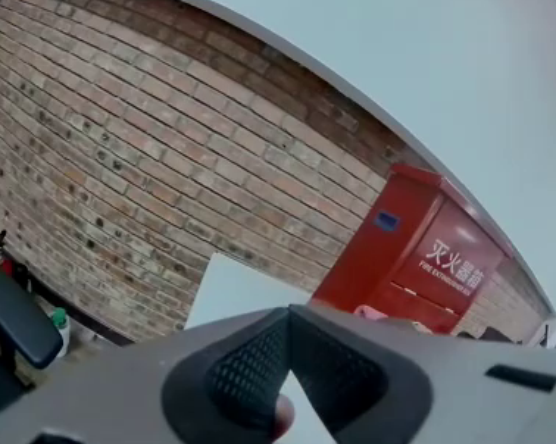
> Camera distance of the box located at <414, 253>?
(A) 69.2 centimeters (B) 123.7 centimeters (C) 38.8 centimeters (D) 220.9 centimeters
C
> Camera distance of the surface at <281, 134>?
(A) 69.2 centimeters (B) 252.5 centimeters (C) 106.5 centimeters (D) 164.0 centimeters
A
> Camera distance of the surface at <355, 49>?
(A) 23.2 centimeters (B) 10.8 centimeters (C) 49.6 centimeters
C
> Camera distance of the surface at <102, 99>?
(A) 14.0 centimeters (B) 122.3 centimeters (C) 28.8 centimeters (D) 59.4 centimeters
D
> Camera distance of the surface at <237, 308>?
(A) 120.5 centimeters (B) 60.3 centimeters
B
